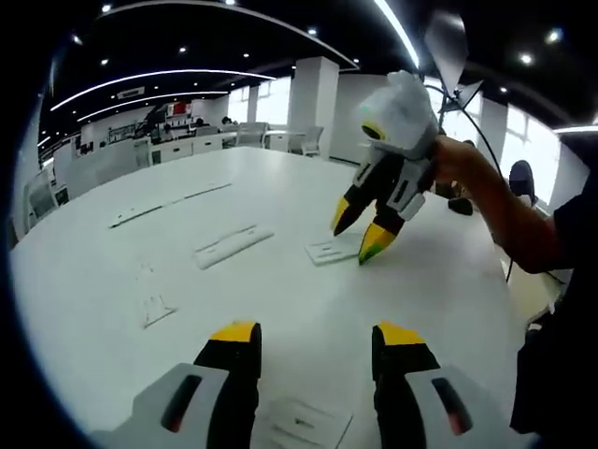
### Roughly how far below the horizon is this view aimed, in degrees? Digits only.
29

